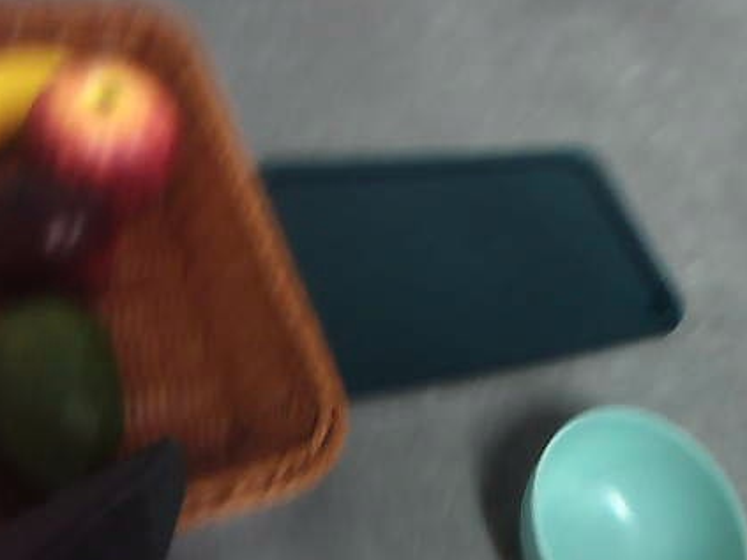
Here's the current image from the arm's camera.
Which of the image's two halves, right or left, should you print if you want the avocado at pixel (52, 393) in the print? left
Should the camera pan right to bring the avocado at pixel (52, 393) to the centre of the shot? no
